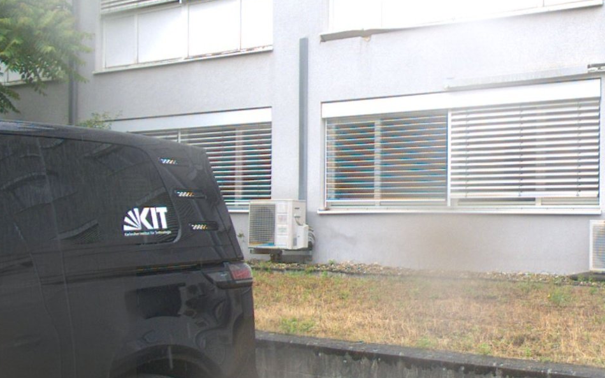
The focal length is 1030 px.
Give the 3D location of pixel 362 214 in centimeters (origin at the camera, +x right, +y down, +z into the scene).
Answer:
(79, 32, 1354)

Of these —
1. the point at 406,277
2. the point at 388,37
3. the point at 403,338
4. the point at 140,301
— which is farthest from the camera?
the point at 388,37

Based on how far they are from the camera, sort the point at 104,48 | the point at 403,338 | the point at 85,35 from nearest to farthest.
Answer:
the point at 403,338 → the point at 85,35 → the point at 104,48

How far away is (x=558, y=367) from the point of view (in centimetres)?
542

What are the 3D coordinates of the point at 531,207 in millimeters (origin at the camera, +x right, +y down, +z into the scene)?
(2681, 204, 11872)

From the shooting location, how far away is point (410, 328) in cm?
702

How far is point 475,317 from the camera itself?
7.68 m

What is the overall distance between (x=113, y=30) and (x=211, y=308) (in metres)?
13.3

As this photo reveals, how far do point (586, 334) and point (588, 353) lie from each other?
2.03 feet

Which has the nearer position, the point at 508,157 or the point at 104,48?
the point at 508,157

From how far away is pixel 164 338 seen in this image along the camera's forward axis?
194 inches

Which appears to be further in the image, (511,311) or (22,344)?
(511,311)

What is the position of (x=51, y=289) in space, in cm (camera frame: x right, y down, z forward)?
(-106, 41, 452)

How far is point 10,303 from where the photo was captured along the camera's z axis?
4426 millimetres

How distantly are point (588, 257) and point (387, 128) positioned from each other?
563cm

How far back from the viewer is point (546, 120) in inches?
466

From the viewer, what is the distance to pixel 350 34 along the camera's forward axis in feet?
45.3

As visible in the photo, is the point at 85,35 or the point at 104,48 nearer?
the point at 85,35

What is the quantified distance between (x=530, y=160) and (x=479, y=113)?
119cm

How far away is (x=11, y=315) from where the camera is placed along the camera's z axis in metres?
4.34

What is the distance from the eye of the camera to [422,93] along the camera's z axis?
1289 centimetres

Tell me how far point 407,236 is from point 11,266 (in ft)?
29.4

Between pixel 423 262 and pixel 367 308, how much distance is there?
13.7 ft
